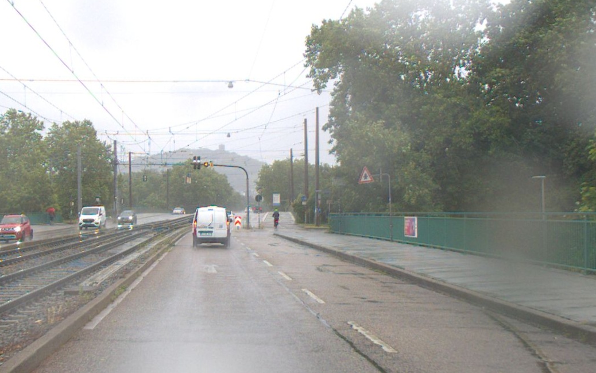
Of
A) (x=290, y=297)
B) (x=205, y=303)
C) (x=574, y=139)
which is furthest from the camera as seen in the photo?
(x=574, y=139)

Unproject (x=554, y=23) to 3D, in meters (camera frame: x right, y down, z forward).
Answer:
(16.58, -10.05, 61.96)

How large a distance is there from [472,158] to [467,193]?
2939mm

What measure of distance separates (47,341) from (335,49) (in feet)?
183

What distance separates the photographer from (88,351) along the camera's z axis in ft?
33.3

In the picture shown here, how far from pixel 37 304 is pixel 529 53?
181ft

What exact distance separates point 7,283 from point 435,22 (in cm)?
5145

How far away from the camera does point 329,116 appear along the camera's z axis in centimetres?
6476

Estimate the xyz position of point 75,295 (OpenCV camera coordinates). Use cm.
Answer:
(-399, 186, 1636)

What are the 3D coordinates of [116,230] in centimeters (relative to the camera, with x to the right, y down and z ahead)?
(-1378, 314, 6945)

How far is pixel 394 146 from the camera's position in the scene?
54990mm

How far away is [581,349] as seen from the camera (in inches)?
445

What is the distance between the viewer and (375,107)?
66.0 metres

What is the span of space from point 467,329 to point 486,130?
49668 mm

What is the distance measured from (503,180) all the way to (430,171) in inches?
311

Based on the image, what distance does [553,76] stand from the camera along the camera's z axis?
66453 millimetres

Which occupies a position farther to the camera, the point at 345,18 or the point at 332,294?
the point at 345,18

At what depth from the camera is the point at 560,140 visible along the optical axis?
2463 inches

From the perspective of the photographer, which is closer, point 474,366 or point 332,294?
point 474,366

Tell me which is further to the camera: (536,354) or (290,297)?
(290,297)

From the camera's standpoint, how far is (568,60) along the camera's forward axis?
57.6 m

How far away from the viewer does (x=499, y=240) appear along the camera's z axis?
27.5 meters

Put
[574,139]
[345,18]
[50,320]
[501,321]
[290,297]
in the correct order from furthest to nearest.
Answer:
[345,18] → [574,139] → [290,297] → [501,321] → [50,320]
